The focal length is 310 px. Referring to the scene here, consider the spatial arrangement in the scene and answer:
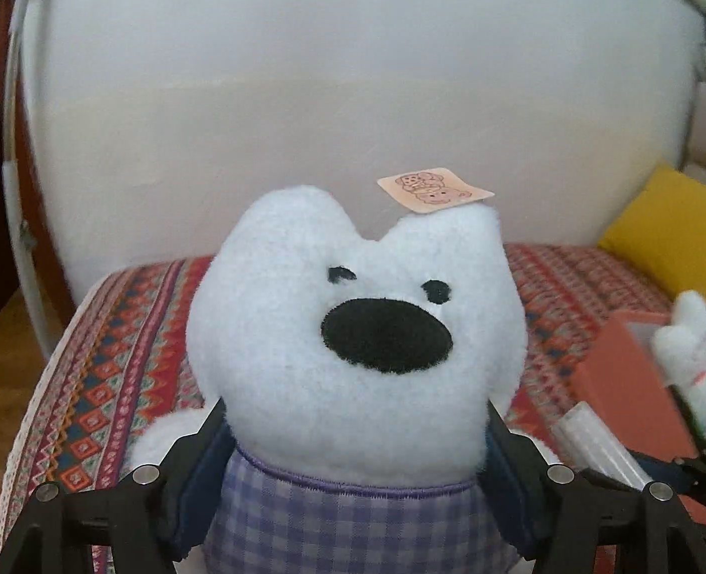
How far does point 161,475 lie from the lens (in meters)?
0.062

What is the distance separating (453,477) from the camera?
85 mm

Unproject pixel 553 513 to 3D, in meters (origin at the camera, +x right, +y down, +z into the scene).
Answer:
(0.051, 0.057, 0.050)

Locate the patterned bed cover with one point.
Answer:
(106, 360)

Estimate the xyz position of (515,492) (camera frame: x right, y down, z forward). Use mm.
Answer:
(45, 56, 62)

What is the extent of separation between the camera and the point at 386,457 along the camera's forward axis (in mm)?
84

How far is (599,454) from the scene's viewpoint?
122 mm

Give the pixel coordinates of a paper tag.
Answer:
[434,192]

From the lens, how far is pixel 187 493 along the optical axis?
0.061 metres

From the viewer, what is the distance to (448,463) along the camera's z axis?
8.5 centimetres

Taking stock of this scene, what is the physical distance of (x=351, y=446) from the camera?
85 millimetres

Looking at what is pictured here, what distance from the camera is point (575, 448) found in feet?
0.443

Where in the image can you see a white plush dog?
(351,321)
